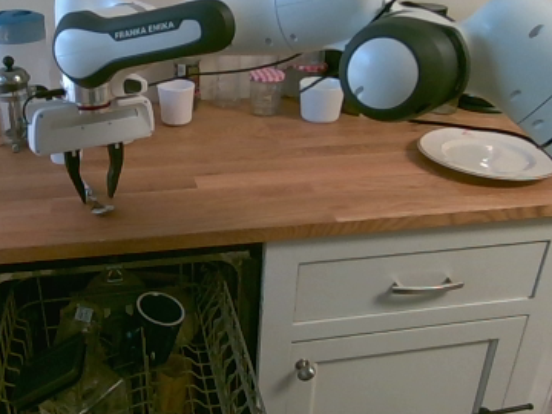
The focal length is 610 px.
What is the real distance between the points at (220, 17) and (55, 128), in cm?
35.6
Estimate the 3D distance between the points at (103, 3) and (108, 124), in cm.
19.4
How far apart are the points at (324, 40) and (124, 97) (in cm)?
37.3
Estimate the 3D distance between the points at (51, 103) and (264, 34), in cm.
37.8
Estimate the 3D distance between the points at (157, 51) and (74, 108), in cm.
25.1
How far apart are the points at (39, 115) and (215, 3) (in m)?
0.35
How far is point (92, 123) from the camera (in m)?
0.95
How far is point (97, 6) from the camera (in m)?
0.86
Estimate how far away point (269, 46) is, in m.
0.71
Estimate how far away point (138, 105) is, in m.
0.97
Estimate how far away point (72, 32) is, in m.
0.76
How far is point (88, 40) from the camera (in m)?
0.76
